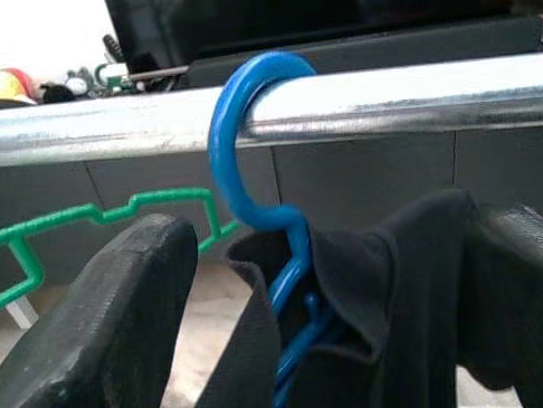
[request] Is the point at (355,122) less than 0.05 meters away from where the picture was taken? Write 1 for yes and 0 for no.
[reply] 0
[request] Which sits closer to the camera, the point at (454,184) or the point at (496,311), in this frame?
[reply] point at (496,311)
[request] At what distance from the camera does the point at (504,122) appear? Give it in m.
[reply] 0.11
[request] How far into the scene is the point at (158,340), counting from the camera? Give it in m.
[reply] 0.08
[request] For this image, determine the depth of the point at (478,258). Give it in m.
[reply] 0.09
